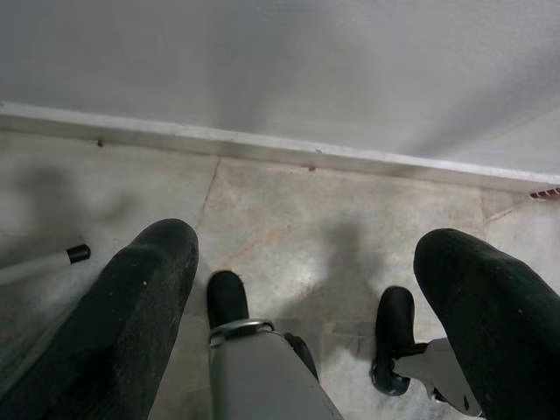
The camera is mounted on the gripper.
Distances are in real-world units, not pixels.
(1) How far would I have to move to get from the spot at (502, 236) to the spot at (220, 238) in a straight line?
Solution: 58.6 centimetres
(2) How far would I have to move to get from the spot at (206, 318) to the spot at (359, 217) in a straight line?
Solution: 34.2 centimetres
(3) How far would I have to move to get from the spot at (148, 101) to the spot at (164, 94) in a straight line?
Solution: 3.4 centimetres
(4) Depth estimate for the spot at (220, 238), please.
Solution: 64.6 centimetres
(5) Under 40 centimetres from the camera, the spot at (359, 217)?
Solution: no
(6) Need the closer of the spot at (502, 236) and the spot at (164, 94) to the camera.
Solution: the spot at (164, 94)
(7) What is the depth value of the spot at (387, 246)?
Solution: 69.7 centimetres
